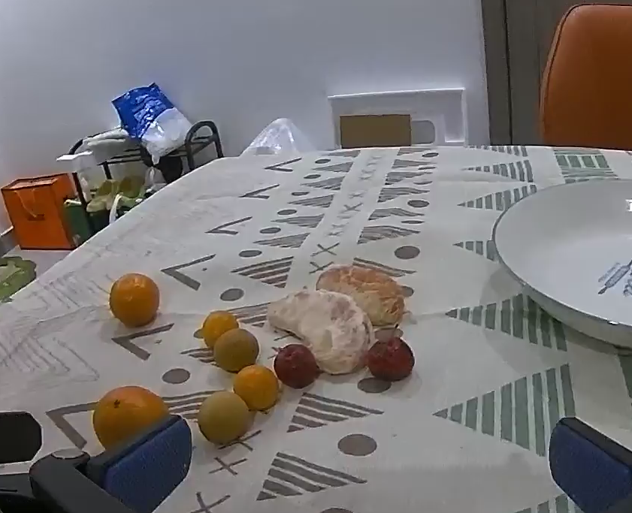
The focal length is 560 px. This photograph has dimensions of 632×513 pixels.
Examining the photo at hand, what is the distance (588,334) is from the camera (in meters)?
0.287

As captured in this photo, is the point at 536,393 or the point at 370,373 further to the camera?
the point at 370,373

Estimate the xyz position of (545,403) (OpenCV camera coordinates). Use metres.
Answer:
(0.119, 0.076, 0.267)

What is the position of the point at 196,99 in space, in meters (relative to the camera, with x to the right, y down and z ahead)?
(-0.472, -0.613, 2.104)

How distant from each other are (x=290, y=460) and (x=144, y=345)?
16.6 cm

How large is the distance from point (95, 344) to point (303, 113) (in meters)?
1.700

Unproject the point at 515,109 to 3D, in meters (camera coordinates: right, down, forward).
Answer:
(0.645, -0.492, 1.721)

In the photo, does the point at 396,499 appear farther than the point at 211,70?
No

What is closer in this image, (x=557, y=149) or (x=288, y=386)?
(x=288, y=386)

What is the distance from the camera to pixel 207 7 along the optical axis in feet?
6.260

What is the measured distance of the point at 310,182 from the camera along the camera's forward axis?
0.613m

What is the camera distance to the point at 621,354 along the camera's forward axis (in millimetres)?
288

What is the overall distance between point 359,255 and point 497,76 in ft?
4.906

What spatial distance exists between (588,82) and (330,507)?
0.734 m

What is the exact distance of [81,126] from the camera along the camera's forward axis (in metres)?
2.336

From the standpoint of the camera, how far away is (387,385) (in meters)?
0.306

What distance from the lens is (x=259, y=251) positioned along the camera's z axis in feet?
1.519

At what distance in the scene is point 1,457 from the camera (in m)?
0.178

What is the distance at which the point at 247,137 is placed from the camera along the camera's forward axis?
2.106 meters

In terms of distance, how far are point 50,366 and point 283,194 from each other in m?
0.309

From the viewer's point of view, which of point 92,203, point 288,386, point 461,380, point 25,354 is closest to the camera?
point 461,380

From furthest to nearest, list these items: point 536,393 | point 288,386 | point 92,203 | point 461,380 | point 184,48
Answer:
1. point 92,203
2. point 184,48
3. point 288,386
4. point 461,380
5. point 536,393

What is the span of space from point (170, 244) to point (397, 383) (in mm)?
297
